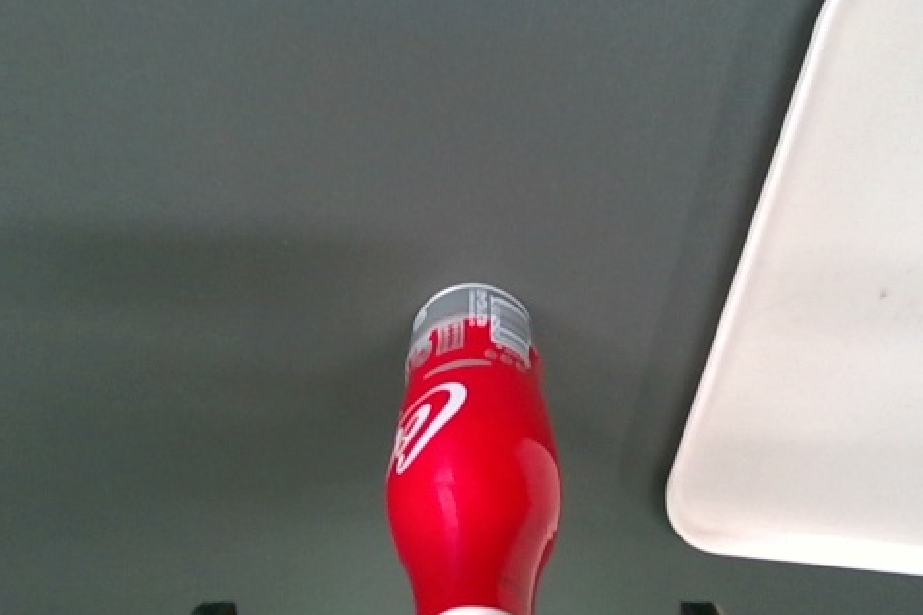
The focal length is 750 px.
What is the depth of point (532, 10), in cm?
26.1
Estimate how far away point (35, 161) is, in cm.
27.4
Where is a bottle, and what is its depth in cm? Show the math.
Position in the image: (474, 484)
Opposite edges: (390, 525), (557, 525)
Apparent span = 557 - 390 = 167 px
Actual span ≈ 4.5 cm
Depth = focal length × actual span / apparent span = 750 × 4.5 / 167 = 20.2 cm
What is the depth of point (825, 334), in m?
0.321
